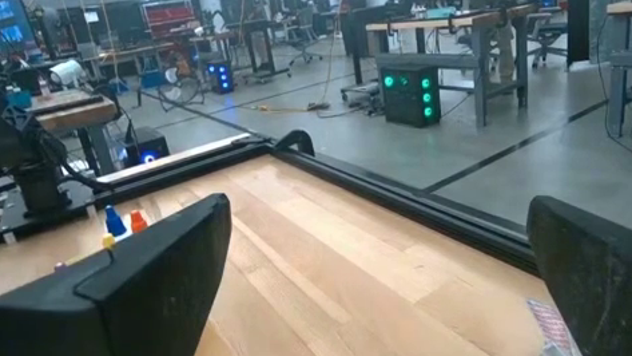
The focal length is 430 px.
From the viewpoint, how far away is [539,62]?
468.8 cm

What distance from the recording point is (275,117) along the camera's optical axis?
12.507 ft

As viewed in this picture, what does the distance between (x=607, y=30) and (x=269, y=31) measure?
10.963ft

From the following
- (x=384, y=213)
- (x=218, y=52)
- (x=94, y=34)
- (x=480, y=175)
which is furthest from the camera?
(x=218, y=52)

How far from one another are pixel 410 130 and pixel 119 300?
330.9cm

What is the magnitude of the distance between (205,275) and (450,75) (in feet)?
13.992

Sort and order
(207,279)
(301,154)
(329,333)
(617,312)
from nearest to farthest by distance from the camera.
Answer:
(617,312)
(207,279)
(329,333)
(301,154)

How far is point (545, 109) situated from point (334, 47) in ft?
8.271

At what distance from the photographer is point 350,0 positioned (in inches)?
175.22

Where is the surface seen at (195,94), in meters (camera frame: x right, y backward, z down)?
(-1.250, -4.532, -0.875)

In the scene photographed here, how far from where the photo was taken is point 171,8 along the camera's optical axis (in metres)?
4.477

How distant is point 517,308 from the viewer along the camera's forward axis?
33.3cm

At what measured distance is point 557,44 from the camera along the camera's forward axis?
442.3 cm

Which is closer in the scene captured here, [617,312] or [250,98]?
[617,312]

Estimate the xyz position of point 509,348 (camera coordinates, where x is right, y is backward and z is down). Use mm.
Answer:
(135, -300, 118)

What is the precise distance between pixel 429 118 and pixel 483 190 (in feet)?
4.124

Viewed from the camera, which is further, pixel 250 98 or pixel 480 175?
pixel 250 98

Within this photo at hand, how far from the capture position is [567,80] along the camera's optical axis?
12.368 ft

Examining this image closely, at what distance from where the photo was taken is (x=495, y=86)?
10.966 feet

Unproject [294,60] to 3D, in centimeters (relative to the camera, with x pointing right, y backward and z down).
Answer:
(-24.1, -490.5, -133.9)

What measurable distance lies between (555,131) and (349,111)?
6.001 feet

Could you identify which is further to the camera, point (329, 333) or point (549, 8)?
point (549, 8)

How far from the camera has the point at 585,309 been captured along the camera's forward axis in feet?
0.275
